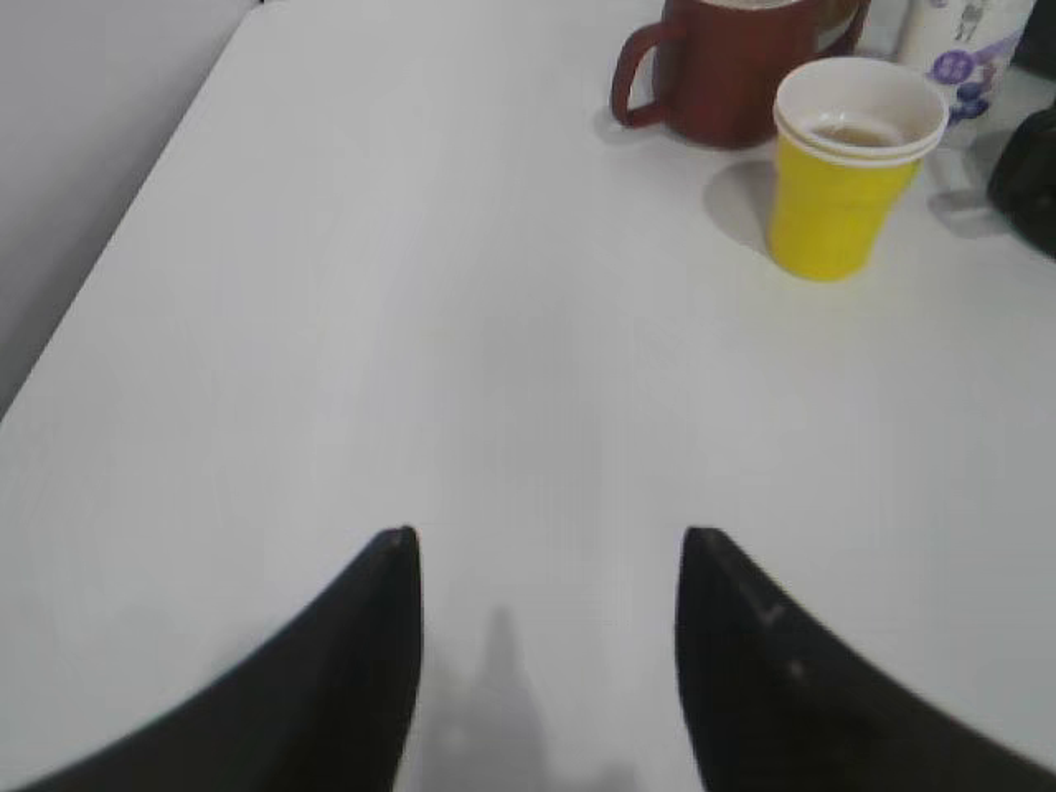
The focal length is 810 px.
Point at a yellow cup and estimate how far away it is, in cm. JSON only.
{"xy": [845, 188], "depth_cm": 35.1}
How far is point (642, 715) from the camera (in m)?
0.269
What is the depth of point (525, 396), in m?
0.359
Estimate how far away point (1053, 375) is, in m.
0.353
